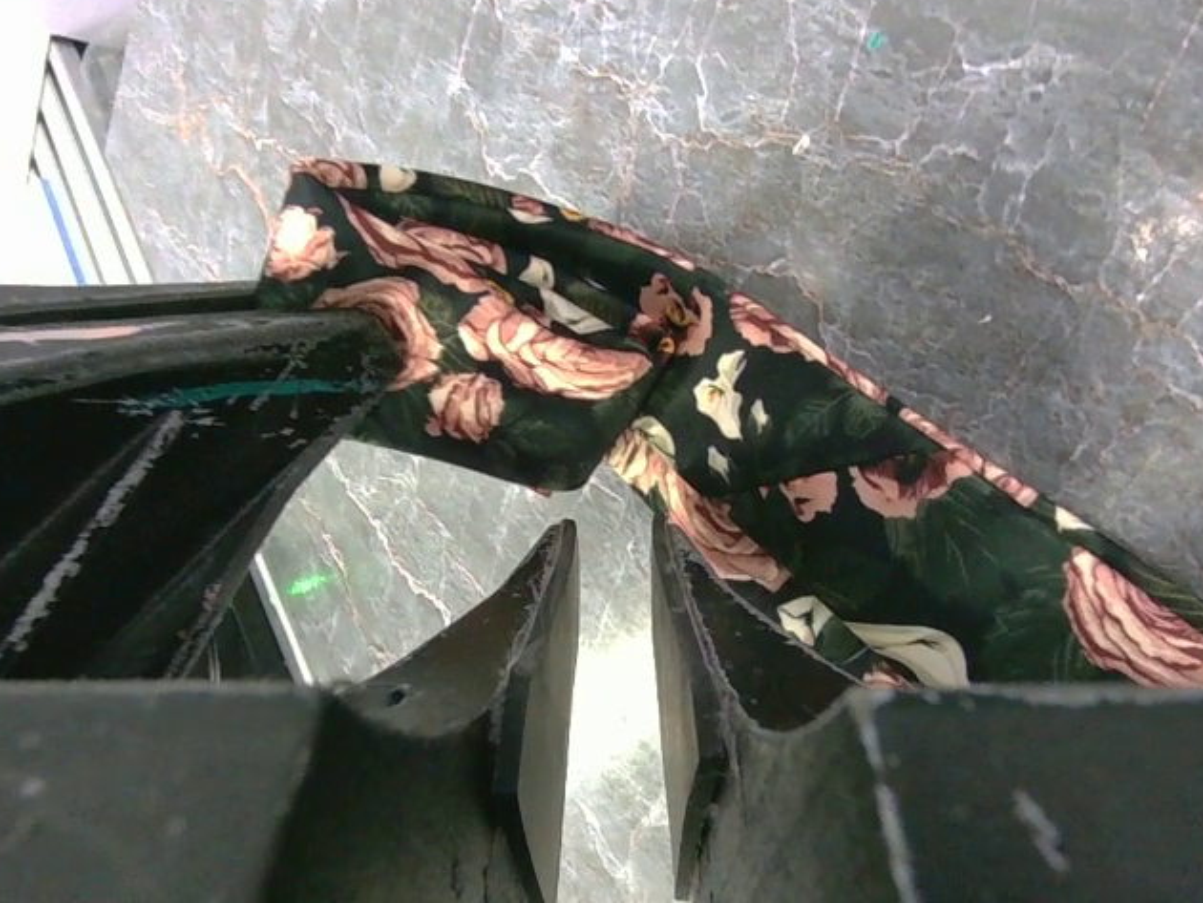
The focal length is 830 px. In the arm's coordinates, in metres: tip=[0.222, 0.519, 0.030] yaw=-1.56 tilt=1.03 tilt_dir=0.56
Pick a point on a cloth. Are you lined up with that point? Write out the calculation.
Cloth: pixel (589, 354)
Spot straight below the gripper: (678, 526)
Error right in the picture ≈ 0.000 m
Error up in the picture ≈ 0.033 m
Picture right, in the arm's axes = (cos(yaw), sin(yaw)) = (cos(-1.56), sin(-1.56)) = (0.011, -1.000)
Picture up, in the arm's axes = (-sin(yaw), cos(yaw)) = (1.000, 0.011)
Move = error right * picture right + error up * picture up = 0.000 * (0.011, -1.000) + 0.033 * (1.000, 0.011) = (0.033, 0.000) m
Target = tip + move = (0.222, 0.519) + (0.033, 0.000) = (0.255, 0.519) m
Length of the move = sqrt(0.033^2 + 0.000^2) = 0.033 m
Lined up (within 0.02 m)? 0.033 >= 0.02, so no
